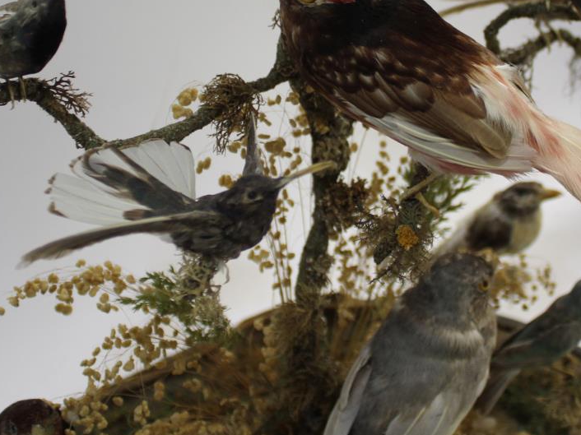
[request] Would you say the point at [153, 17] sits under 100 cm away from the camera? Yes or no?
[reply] Yes.
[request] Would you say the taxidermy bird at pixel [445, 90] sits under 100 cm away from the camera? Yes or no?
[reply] Yes.
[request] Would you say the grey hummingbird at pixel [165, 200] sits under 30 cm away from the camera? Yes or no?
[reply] No.
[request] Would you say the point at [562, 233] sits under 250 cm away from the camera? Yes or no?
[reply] Yes.
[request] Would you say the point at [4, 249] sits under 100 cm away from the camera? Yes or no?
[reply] Yes.
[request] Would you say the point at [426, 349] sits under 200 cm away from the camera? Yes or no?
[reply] Yes.
